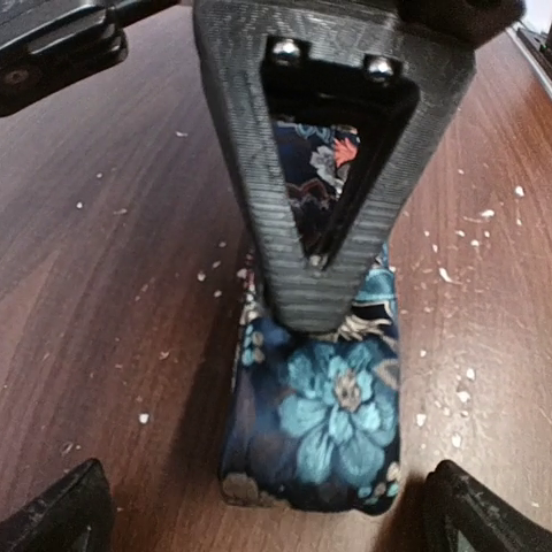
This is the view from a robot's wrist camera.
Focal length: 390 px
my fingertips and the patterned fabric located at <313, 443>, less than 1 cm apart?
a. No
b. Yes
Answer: a. No
